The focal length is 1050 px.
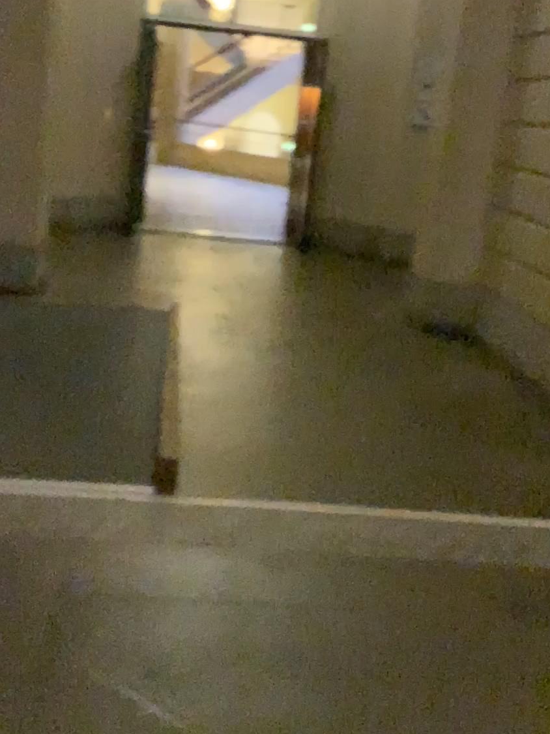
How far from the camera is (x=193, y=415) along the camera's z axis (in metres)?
4.72

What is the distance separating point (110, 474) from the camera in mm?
3093

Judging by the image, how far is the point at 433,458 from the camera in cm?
459

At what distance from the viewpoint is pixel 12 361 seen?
433 cm

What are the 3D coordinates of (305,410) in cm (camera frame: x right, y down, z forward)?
(15, 20, 501)

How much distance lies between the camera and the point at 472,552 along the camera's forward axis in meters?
2.65

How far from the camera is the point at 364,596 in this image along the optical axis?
235 centimetres

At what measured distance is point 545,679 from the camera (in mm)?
2093

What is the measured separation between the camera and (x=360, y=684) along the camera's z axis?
78.9 inches

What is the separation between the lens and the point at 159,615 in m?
2.18

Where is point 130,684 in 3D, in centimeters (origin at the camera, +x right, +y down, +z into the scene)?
(-26, 56, 193)

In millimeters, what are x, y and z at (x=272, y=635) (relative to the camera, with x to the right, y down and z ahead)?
(-6, 535, 2147)
